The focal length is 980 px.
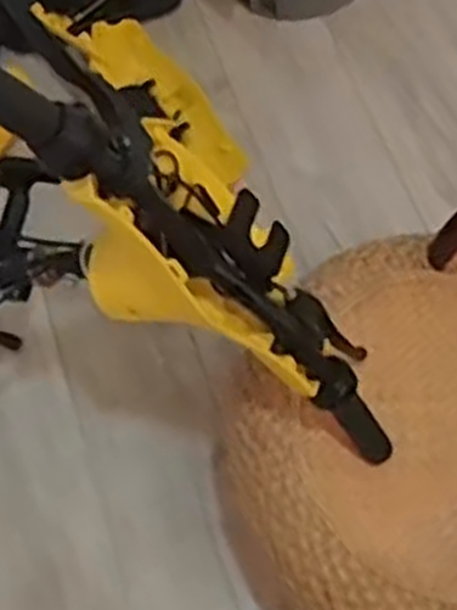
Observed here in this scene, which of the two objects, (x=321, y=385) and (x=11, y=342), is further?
(x=11, y=342)

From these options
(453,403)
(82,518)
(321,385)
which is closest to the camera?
(321,385)

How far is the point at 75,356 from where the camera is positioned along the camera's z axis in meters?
1.443

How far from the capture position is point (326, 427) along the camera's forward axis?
3.579ft

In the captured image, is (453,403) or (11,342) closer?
(453,403)

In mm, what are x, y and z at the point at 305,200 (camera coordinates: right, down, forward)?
(123, -168, 1570)

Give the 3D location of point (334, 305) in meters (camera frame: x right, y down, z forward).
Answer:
(0.124, -0.001, 1.165)

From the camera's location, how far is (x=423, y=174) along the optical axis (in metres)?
1.600

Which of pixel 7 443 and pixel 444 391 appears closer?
pixel 444 391

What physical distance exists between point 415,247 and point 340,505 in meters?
0.323

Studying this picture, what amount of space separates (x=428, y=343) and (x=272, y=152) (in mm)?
545

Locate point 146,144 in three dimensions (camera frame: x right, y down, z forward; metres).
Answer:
(-0.065, -0.128, 0.772)

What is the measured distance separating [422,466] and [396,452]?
0.100ft

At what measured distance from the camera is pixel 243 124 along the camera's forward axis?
1.617 m

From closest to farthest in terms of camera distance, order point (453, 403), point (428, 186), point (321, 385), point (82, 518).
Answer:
1. point (321, 385)
2. point (453, 403)
3. point (82, 518)
4. point (428, 186)

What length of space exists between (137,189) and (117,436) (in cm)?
74.3

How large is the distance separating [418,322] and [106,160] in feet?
1.783

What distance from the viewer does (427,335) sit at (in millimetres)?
1148

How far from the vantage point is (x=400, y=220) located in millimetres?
1563

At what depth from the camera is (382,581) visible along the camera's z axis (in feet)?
3.391

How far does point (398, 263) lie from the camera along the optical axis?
1174 millimetres

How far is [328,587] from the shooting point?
1.040m

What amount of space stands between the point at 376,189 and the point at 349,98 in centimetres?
17.6
